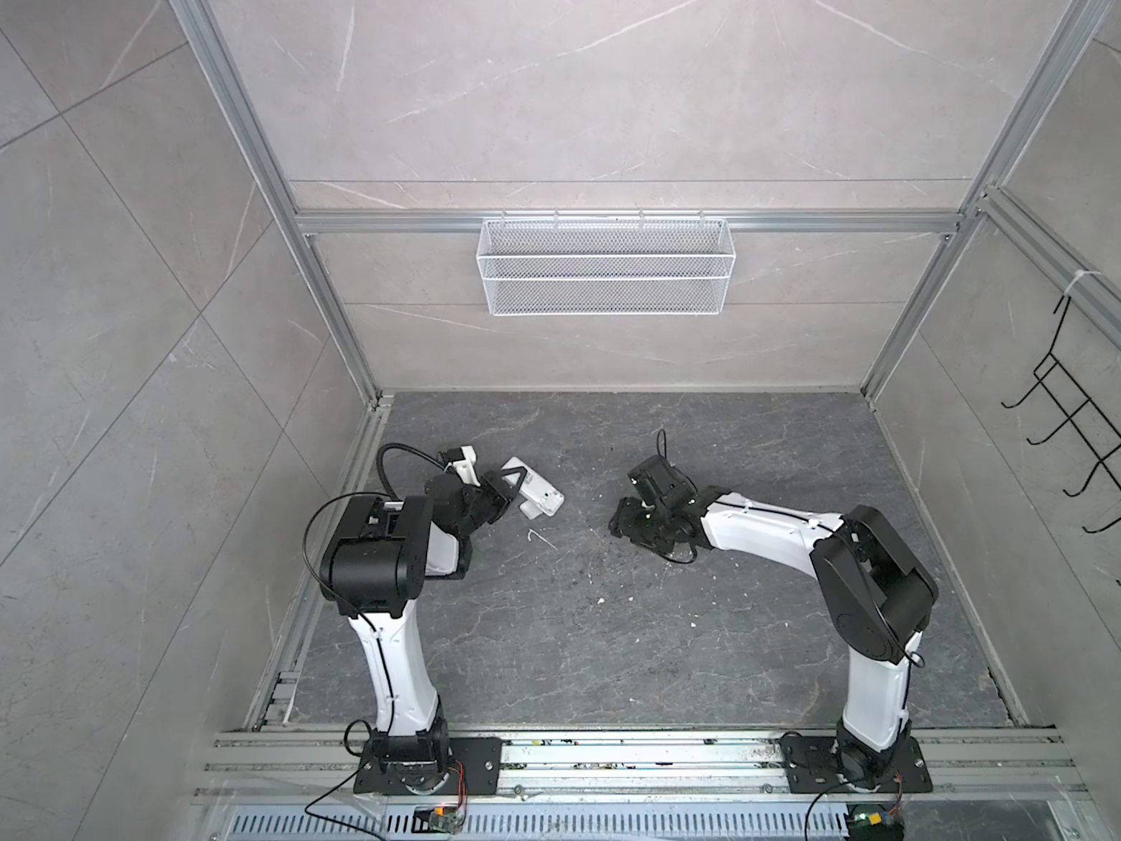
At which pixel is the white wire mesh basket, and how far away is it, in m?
(670, 271), 0.902 m
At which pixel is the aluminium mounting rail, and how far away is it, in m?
(970, 765), 0.767 m
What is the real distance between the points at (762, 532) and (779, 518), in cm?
2.5
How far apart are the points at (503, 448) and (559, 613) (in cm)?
38.6
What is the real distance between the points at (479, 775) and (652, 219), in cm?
91.1
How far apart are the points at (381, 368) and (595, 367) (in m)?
0.50
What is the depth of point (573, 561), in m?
0.96
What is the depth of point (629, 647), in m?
0.86
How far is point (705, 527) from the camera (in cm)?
68.0
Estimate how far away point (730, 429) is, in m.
1.16
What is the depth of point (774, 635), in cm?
87.6
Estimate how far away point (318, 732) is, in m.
0.80
